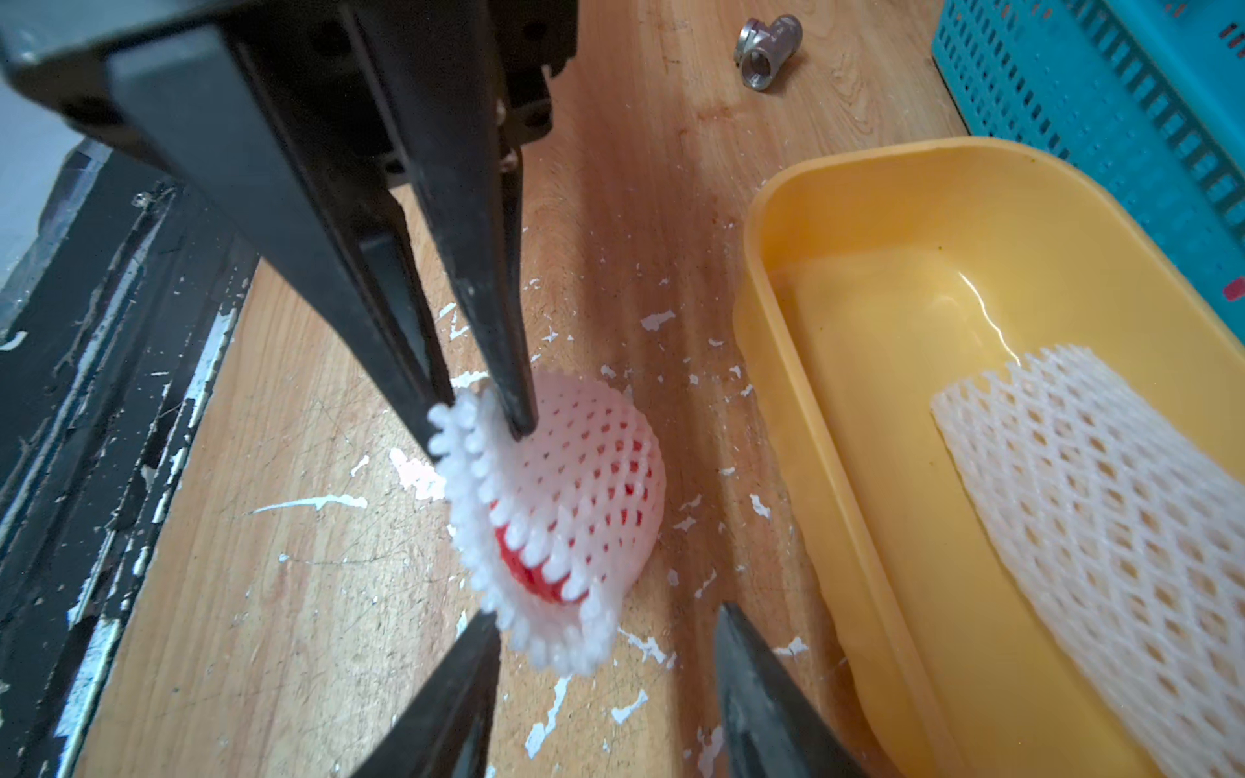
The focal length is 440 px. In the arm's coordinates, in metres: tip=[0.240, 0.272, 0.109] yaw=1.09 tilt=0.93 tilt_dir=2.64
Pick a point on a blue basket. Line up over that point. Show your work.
Blue basket: pixel (1113, 85)
Going straight down, the gripper lands at: (610, 626)
Gap right in the picture: about 0.221 m
Gap up in the picture: about 0.200 m
Picture right, in the arm's axes = (cos(yaw), sin(yaw)) = (cos(1.09), sin(1.09)) = (0.462, 0.887)
Picture up, in the arm's axes = (-sin(yaw), cos(yaw)) = (-0.887, 0.462)
Move = gap right * picture right + gap up * picture up = 0.221 * (0.462, 0.887) + 0.200 * (-0.887, 0.462) = (-0.075, 0.288) m
Target = tip + move = (0.240, 0.272) + (-0.075, 0.288) = (0.165, 0.560) m
Distance to move = sqrt((-0.075)^2 + 0.288^2) = 0.298 m
Lined up already (within 0.02 m)? 0.298 >= 0.02, so no
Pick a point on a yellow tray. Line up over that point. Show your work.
Yellow tray: pixel (936, 257)
Going straight down, the gripper lands at: (610, 626)
Gap right in the picture: about 0.185 m
Gap up in the picture: about 0.173 m
Picture right, in the arm's axes = (cos(yaw), sin(yaw)) = (cos(1.09), sin(1.09)) = (0.462, 0.887)
Picture up, in the arm's axes = (-sin(yaw), cos(yaw)) = (-0.887, 0.462)
Move = gap right * picture right + gap up * picture up = 0.185 * (0.462, 0.887) + 0.173 * (-0.887, 0.462) = (-0.068, 0.244) m
Target = tip + move = (0.240, 0.272) + (-0.068, 0.244) = (0.172, 0.516) m
Distance to move = sqrt((-0.068)^2 + 0.244^2) = 0.253 m
Lined up already (within 0.02 m)? 0.253 >= 0.02, so no
